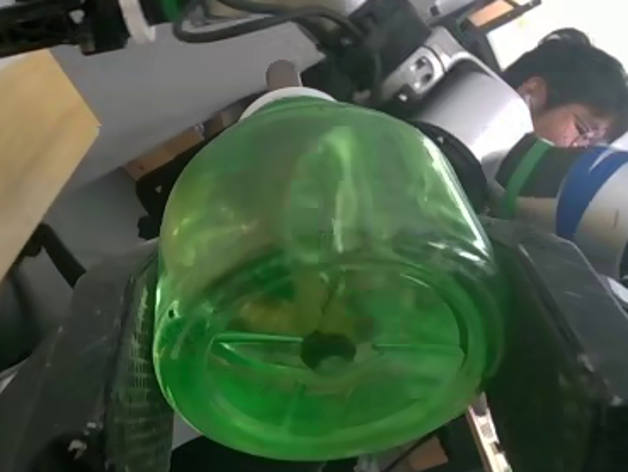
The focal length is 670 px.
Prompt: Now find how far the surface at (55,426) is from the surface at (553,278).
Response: 5.3 cm.

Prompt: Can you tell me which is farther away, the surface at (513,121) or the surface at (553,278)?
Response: The surface at (513,121).

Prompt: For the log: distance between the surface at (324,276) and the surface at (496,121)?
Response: 34.7 cm.

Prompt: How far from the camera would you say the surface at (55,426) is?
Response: 5.9 cm.

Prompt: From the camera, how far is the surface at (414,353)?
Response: 8.2 cm.

